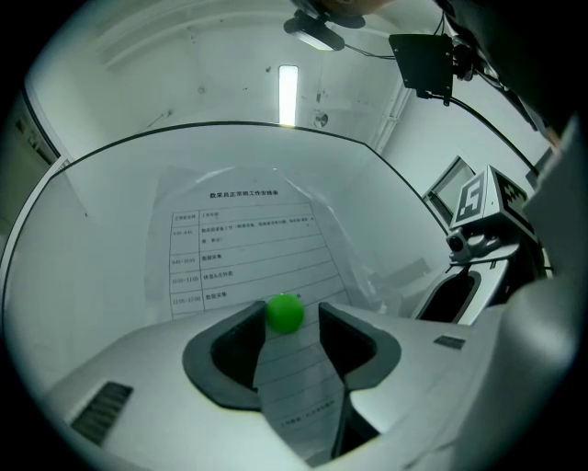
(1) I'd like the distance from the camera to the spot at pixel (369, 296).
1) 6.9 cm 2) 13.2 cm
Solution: 2
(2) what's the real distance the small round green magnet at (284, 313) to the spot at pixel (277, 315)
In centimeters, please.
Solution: 0.6 cm
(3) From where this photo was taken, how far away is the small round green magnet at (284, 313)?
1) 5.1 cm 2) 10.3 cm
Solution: 2
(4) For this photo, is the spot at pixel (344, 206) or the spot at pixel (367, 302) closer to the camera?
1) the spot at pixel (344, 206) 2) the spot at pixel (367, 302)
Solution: 2
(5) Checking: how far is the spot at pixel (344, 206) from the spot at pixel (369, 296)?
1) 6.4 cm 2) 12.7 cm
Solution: 2
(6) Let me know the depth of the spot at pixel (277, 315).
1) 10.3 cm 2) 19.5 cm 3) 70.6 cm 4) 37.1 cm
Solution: 1
